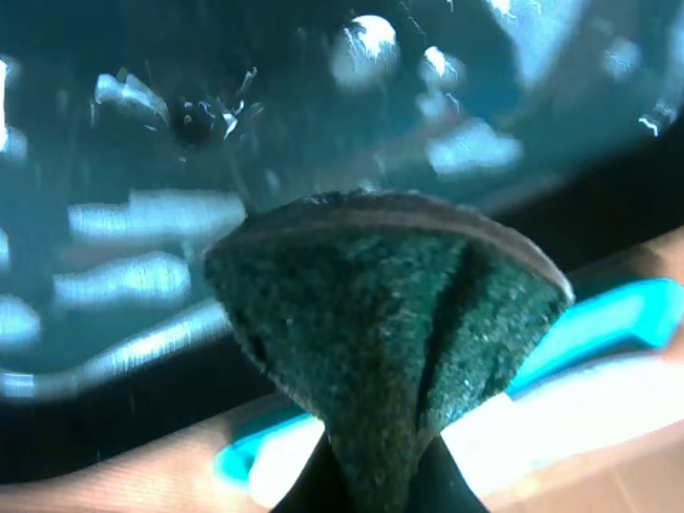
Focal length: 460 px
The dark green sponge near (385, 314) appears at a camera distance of 7.1cm.
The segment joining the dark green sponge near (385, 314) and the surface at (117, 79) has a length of 7.8cm.
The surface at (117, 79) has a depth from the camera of 10.2cm.
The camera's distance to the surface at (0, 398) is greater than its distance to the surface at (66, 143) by 6.5cm.
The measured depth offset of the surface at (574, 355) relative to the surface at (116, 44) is 22.1cm.
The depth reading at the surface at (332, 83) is 11.3cm.
